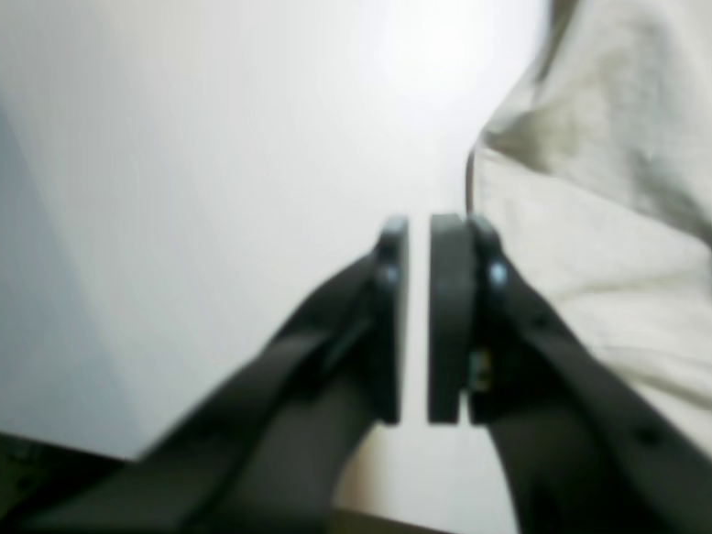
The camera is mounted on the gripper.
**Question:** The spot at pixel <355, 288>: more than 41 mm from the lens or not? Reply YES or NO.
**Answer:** YES

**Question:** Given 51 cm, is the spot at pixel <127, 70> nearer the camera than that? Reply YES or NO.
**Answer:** YES

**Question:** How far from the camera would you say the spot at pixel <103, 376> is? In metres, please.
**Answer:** About 0.208 m.

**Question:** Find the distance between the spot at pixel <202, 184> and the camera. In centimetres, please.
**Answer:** It's about 20.6 cm away.

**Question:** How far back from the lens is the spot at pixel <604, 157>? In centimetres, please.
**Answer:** Looks like 19.7 cm.

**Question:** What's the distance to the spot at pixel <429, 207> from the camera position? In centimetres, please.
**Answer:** The spot at pixel <429, 207> sits about 20.0 cm away.

